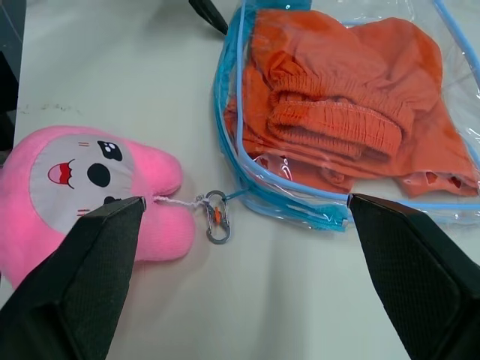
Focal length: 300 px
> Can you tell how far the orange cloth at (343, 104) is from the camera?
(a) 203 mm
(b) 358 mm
a
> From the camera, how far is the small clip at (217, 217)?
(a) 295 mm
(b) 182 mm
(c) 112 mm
b
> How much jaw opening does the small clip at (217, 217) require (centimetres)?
1.2 cm
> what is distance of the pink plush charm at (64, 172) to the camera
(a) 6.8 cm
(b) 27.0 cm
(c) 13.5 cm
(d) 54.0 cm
c
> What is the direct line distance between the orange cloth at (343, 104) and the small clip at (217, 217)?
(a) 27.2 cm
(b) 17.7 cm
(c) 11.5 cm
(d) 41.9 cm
c
